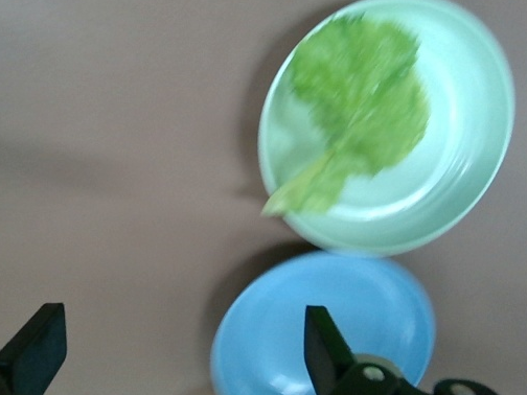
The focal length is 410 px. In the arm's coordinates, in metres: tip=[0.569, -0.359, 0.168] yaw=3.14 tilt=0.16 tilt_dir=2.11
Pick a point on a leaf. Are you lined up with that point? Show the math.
Leaf: at (351, 71)
Going straight down, the gripper lands at: (179, 202)
Gap right in the picture ~ 0.129 m
Gap up in the picture ~ 0.103 m
Picture right, in the arm's axes = (cos(yaw), sin(yaw)) = (cos(3.14), sin(3.14)) = (-1.000, 0.002)
Picture up, in the arm's axes = (-sin(yaw), cos(yaw)) = (-0.002, -1.000)
Move = gap right * picture right + gap up * picture up = 0.129 * (-1.000, 0.002) + 0.103 * (-0.002, -1.000) = (-0.129, -0.103) m
New position = tip + move = (0.569, -0.359) + (-0.129, -0.103) = (0.440, -0.462) m
Length of the move = sqrt((-0.129)**2 + (-0.103)**2) = 0.165 m
Lined up (within 0.02 m)? 0.165 >= 0.02, so no
